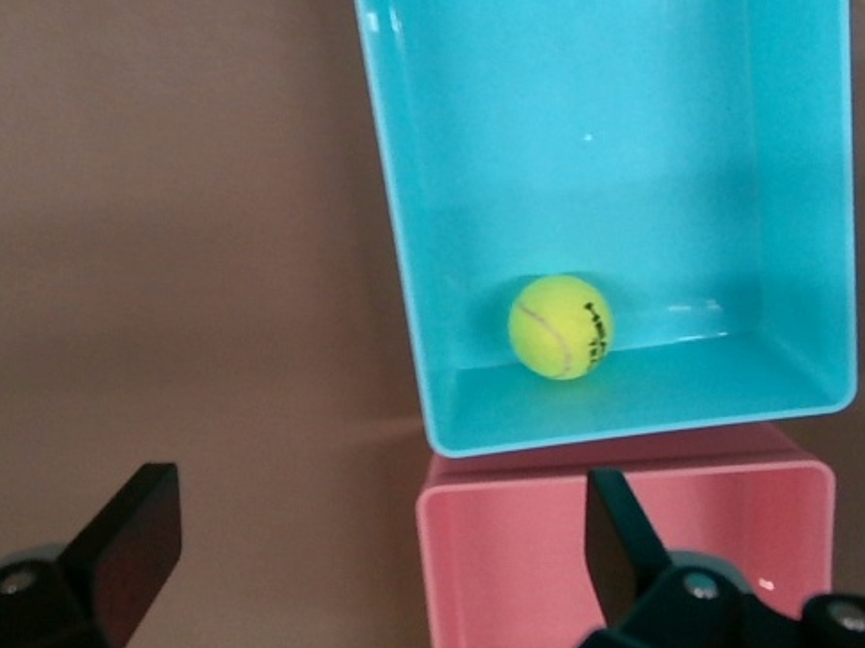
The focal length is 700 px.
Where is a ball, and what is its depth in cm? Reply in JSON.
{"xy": [559, 317], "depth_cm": 42.2}
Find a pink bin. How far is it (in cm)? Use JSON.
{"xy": [735, 493], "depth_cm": 49.9}
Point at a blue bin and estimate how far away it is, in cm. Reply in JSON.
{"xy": [602, 4], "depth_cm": 43.3}
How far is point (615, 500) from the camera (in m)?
0.13
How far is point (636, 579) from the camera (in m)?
0.11
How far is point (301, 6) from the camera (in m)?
0.44
